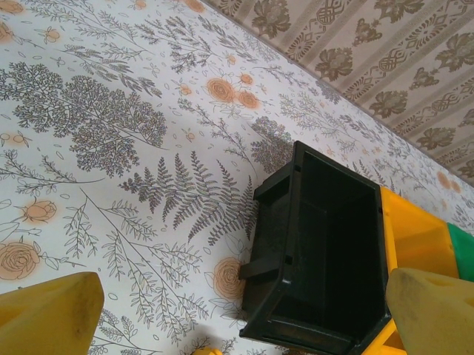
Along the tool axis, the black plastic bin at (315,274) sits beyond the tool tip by 17.7 centimetres.
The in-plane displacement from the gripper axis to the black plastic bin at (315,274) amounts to 8.3 centimetres to the right and 16.9 centimetres down.
